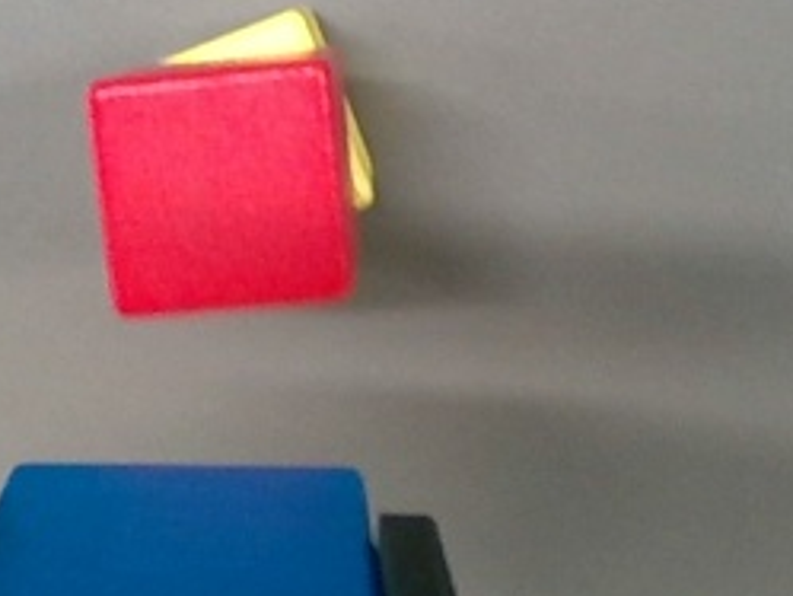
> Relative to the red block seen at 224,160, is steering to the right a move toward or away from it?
away from
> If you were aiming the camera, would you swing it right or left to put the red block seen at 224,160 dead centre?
left
